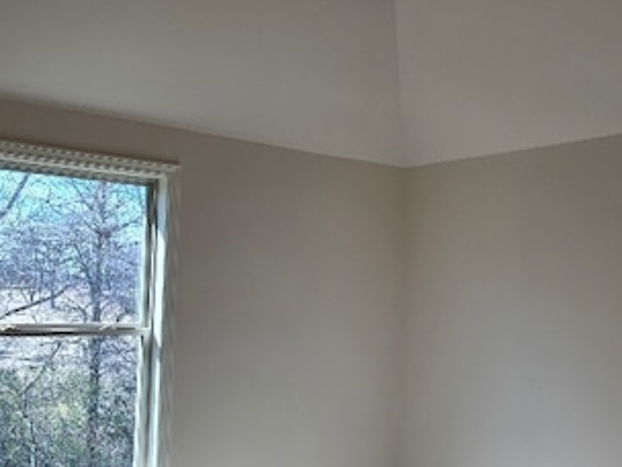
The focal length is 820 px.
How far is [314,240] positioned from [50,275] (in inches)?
55.0

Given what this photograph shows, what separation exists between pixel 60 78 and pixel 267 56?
0.91 m

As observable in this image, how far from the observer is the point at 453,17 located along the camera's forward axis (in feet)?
12.5

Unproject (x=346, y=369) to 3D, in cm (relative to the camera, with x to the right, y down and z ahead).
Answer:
(21, 77, 464)

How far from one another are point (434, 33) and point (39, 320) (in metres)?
2.25

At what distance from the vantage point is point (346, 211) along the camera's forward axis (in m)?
4.69

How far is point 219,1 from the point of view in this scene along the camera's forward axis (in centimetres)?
358

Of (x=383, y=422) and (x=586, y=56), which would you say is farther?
(x=383, y=422)

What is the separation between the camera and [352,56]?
13.6 ft

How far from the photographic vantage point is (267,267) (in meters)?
4.35

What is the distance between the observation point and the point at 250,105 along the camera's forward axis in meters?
4.14

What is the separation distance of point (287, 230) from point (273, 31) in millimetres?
1103

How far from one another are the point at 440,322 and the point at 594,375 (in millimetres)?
1069

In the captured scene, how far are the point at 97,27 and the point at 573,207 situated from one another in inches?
90.9

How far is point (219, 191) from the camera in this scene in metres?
4.20

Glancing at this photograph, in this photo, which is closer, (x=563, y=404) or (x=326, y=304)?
(x=563, y=404)

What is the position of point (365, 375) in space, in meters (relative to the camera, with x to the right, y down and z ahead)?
(0.32, 0.82, 4.71)

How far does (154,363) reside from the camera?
3.99m

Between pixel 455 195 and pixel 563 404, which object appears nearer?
pixel 563 404

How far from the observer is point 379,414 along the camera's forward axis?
187 inches

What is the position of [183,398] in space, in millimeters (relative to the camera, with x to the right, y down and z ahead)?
(-603, 792, 4022)
